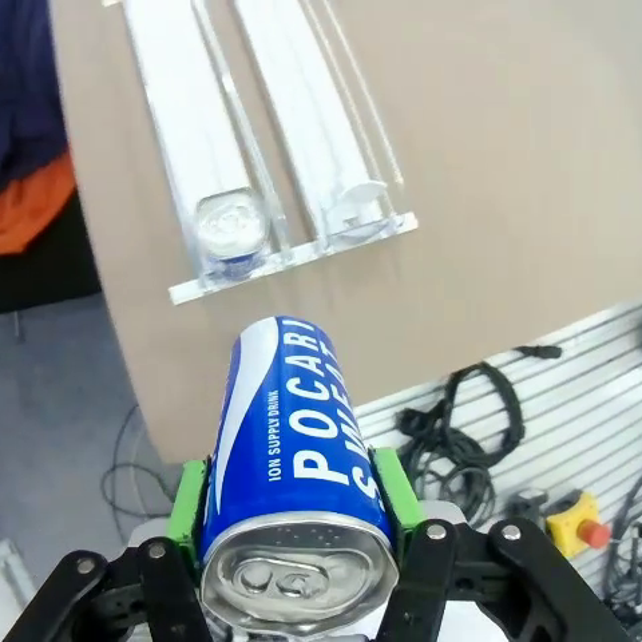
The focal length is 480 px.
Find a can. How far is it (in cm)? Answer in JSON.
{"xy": [297, 558], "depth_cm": 10.3}
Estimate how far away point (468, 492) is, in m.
0.598
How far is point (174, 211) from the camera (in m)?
0.449
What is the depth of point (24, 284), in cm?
90.6
